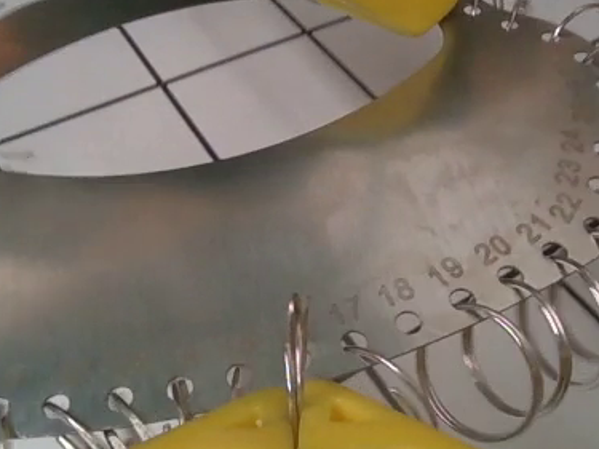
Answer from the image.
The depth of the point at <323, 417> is 0.08 metres.
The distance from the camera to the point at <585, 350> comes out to 0.26 metres.
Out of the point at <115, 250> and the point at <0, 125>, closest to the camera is the point at <115, 250>.
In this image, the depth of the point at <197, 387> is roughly 0.11 metres.
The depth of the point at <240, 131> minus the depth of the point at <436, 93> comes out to 0.20 metres.
